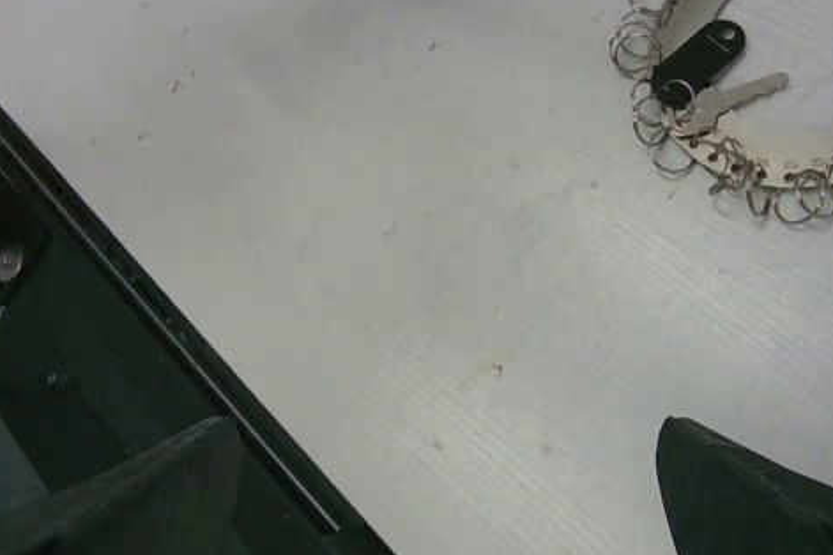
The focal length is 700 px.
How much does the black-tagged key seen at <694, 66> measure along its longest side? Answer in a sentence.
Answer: I'd guess 4.9 centimetres.
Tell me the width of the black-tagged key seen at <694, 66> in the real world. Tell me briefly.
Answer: Around 2.3 centimetres, I'd say.
